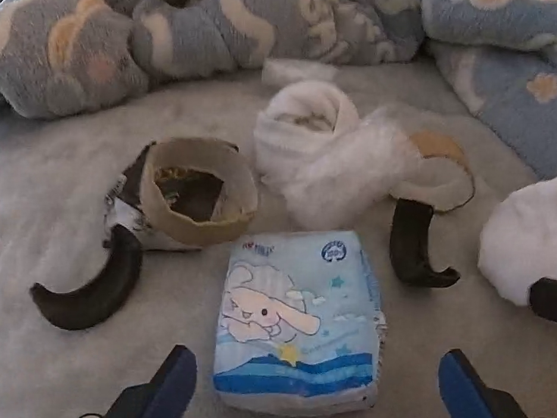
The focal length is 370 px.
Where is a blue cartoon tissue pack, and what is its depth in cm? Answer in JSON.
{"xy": [302, 328], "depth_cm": 12.7}
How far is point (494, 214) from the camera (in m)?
0.18
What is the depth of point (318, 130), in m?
0.19
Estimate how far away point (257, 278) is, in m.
0.14
